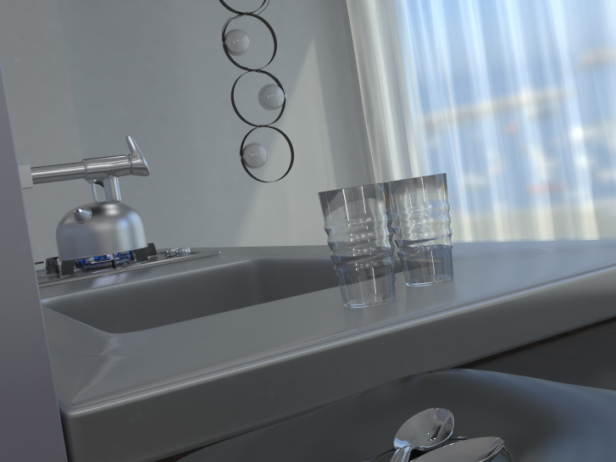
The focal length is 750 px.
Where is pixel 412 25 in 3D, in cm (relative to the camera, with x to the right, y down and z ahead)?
(66, -129, 468)

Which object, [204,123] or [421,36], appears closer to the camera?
[421,36]

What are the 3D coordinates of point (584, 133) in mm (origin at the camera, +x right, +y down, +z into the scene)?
(1340, -473, 3586)

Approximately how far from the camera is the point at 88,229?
1.85 meters

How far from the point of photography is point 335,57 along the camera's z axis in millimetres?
5533

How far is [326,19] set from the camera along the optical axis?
18.1ft

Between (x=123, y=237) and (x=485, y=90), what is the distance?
9.42 feet

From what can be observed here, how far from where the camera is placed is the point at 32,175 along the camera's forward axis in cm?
112

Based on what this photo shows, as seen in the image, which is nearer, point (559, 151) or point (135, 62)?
point (559, 151)

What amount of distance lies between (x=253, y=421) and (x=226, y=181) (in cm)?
459

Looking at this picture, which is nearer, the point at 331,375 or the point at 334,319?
the point at 331,375

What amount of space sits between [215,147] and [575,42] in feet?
8.12

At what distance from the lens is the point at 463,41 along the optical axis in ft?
14.3

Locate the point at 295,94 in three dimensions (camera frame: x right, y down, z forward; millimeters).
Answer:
(-90, -977, 5372)

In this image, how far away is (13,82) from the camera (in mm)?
3717

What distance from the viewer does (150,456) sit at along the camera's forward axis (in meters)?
0.55

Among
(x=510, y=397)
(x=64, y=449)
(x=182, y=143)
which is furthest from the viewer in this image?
(x=182, y=143)

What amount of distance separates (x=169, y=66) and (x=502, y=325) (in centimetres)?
455

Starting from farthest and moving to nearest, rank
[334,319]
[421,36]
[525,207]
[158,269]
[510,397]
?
1. [421,36]
2. [525,207]
3. [158,269]
4. [334,319]
5. [510,397]

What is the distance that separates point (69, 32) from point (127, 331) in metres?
3.62

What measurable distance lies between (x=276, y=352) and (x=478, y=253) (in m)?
0.52

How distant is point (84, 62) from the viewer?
4716 mm

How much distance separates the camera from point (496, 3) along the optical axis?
407 centimetres
